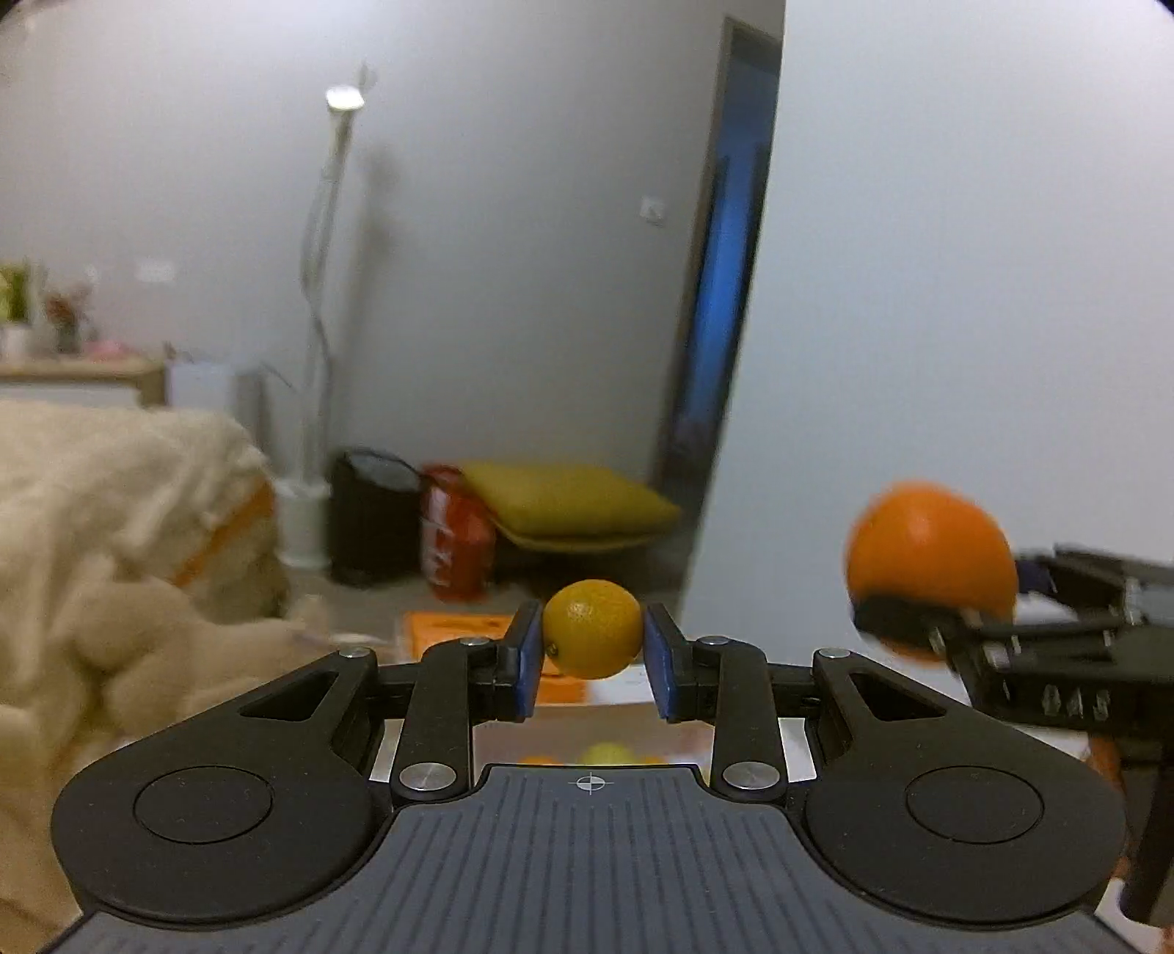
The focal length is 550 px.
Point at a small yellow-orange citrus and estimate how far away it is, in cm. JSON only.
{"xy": [591, 637], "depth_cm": 13.1}
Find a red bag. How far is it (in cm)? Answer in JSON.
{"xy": [456, 544], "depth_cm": 160.8}
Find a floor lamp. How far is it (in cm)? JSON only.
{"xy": [313, 284], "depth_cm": 139.2}
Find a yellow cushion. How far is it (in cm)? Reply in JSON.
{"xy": [573, 507], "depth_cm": 156.7}
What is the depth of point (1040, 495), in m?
0.420
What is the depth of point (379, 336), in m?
1.700
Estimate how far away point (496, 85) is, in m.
1.532
